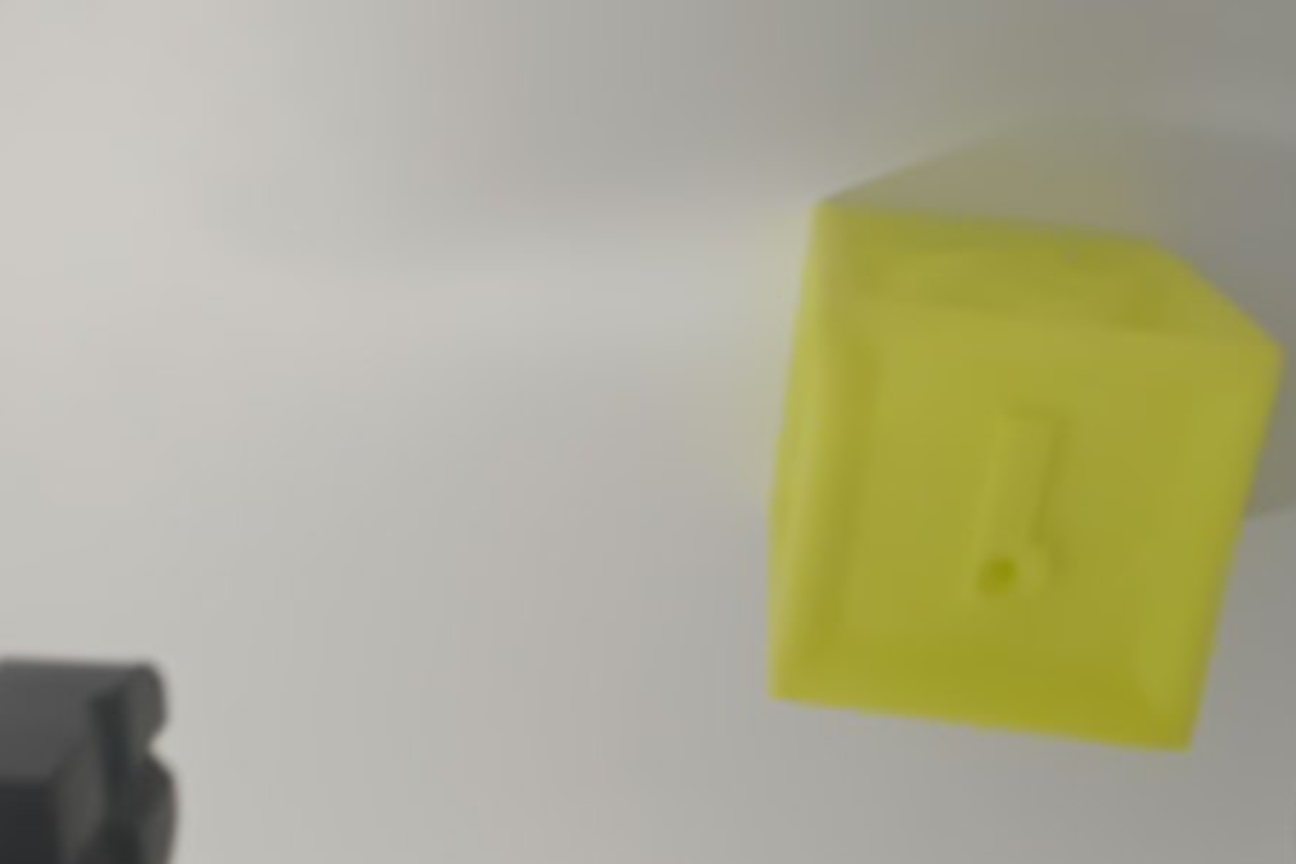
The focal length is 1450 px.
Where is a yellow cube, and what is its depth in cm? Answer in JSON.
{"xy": [1029, 410], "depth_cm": 17.3}
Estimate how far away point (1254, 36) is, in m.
0.212
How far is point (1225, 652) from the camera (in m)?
0.241
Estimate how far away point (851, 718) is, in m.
0.245
